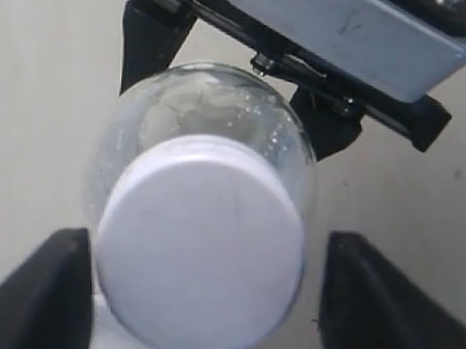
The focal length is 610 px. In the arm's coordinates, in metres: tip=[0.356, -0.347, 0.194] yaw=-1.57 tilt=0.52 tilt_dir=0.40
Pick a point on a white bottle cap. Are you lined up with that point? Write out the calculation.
White bottle cap: at (200, 246)
Going straight down, the gripper lands at: (215, 276)
Offset right in the picture: about 0.000 m
Offset up in the picture: about 0.007 m
Picture right, in the arm's axes = (cos(yaw), sin(yaw)) = (cos(-1.57), sin(-1.57)) = (0.001, -1.000)
Picture up, in the arm's axes = (-sin(yaw), cos(yaw)) = (1.000, 0.001)
Move = offset right * picture right + offset up * picture up = 0.000 * (0.001, -1.000) + 0.007 * (1.000, 0.001) = (0.007, 0.000) m
Goal = tip + move = (0.356, -0.347) + (0.007, 0.000) = (0.363, -0.347) m
Length of the move = sqrt(0.007^2 + 0.000^2) = 0.007 m
Lined up (within 0.02 m)? 0.007 < 0.02, so yes
